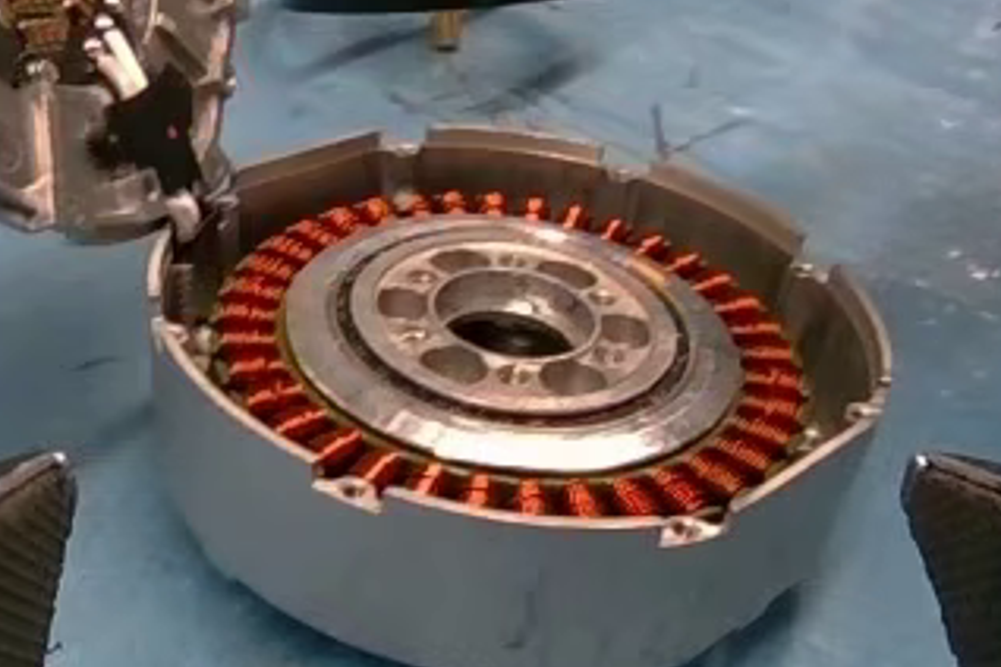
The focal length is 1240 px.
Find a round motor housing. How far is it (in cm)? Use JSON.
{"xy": [517, 407], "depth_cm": 14.3}
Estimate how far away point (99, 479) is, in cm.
16.8
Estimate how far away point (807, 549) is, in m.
0.144
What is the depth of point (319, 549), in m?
0.132
